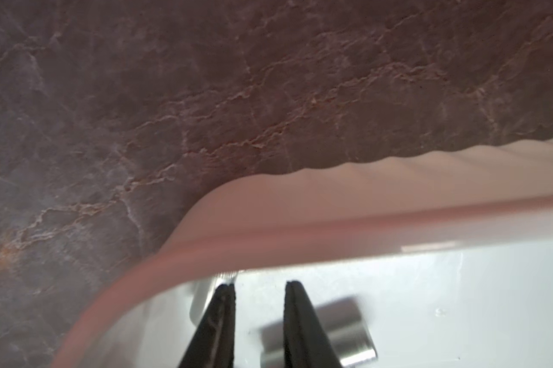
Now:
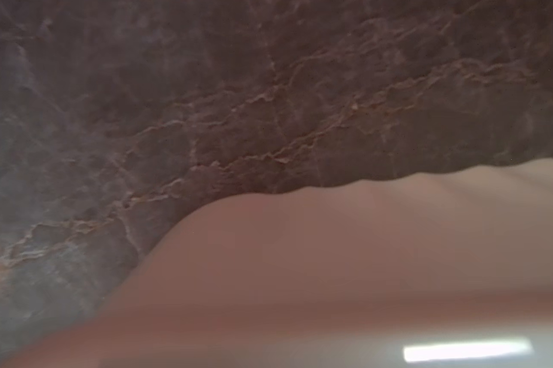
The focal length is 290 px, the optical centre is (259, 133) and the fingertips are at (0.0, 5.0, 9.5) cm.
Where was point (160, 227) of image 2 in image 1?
[157, 206]
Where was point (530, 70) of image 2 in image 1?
[442, 71]
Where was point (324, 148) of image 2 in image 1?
[291, 134]
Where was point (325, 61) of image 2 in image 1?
[289, 65]
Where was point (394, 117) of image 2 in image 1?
[344, 108]
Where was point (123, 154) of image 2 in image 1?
[124, 145]
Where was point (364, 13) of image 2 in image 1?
[318, 28]
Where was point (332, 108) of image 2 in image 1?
[296, 103]
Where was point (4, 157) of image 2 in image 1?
[16, 152]
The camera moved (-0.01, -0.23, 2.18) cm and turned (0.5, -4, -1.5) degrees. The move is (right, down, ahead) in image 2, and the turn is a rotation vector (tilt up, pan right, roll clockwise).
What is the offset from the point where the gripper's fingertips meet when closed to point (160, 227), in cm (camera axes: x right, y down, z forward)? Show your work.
Match in image 1: (157, 206)
Lens distortion: small
Without the rotation = (157, 206) rotated by (-0.5, 4, 1.5) degrees = (177, 205)
Shift in y = 205 - 227 = -22 px
Pixels from centre = 205 - 133 = 72 px
Depth = (focal length * move down - pixels from centre * move ahead) / shift = (290 * (-0.23) - 72 * 2.18) / (-22) = (-66.7 - 156.96) / (-22) = -223.66 / (-22) = 10.2 cm
Right of the camera ≈ -3.5 cm
Down from the camera ≈ 3.1 cm
From the fingertips = (right, down, depth) - fingertips = (-3.5, 3.1, 10.2) - (0.0, 5.0, 9.5) = (-3.5, -1.9, 0.7) cm
Between the fingers? maybe
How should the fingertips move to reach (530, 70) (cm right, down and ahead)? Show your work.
Match in image 1: (442, 71)
Lens distortion: small
Without the rotation = (442, 71) rotated by (-0.5, 4, 1.5) degrees = (473, 76)
Shift in x = 473 - 530 = -57 px
Pixels from centre = 473 - 259 = 214 px
Depth = (focal length * move right - pixels from centre * move ahead) / shift = (290 * (-0.01) - 214 * 2.18) / (-57) = (-2.9 - 466.52) / (-57) = -469.42 / (-57) = 8.2 cm
Right of the camera = (x - centre x) * depth / focal length = (530 - 259) * 8.2 / 290 = 7.7 cm
Down from the camera = (y - centre y) * depth / focal length = (70 - 133) * 8.2 / 290 = -1.8 cm
From the fingertips = (right, down, depth) - fingertips = (7.7, -1.8, 8.2) - (0.0, 5.0, 9.5) = (7.7, -6.8, -1.3) cm
Between the fingers? no
